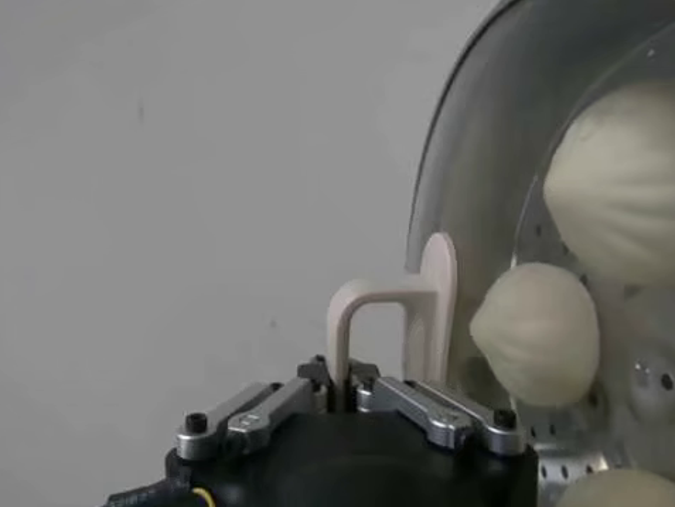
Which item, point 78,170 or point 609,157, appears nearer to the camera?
point 609,157

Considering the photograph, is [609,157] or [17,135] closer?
[609,157]

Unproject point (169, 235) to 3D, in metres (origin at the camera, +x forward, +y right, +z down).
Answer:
(0.484, -0.179, -0.019)

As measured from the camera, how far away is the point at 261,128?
1.554ft

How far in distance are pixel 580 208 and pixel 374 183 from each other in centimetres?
32.4

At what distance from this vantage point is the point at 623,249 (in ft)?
0.585

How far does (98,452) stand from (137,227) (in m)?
0.271

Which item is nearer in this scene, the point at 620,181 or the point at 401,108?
the point at 620,181

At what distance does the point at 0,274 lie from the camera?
47.7 centimetres

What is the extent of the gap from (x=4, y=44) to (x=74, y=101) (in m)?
0.083

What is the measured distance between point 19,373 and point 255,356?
0.267 m

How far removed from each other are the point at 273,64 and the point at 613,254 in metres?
0.380

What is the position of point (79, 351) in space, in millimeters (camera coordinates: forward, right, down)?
(498, -287, 109)

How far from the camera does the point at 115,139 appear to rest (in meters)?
0.464

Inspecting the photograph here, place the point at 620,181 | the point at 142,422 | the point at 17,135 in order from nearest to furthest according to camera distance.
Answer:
1. the point at 620,181
2. the point at 17,135
3. the point at 142,422

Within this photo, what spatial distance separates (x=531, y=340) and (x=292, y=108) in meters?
0.335

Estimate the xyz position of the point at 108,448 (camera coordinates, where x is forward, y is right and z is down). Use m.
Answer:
(0.520, -0.267, 0.226)

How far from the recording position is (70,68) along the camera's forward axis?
17.69 inches

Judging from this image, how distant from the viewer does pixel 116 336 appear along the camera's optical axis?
19.62 inches

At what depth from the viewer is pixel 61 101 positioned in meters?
0.454

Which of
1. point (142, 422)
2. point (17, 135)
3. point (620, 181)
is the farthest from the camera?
point (142, 422)

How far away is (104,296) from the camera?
49.0 cm

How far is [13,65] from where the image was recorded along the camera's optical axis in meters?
0.444
